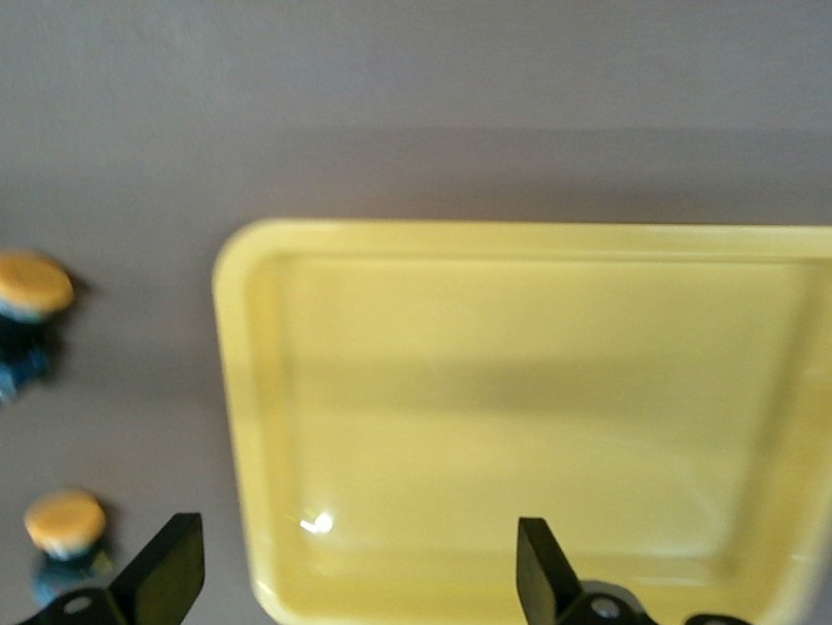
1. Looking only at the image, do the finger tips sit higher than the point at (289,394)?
No.
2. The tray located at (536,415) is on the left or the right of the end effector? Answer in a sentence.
The lateral correction needed for the tray located at (536,415) is to the right.
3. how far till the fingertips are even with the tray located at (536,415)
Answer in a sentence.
The forward distance from the fingertips along the gripper's axis to the tray located at (536,415) is 0.145 meters.
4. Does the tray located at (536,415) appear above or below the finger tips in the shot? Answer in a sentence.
In the shot, the tray located at (536,415) is above the finger tips.
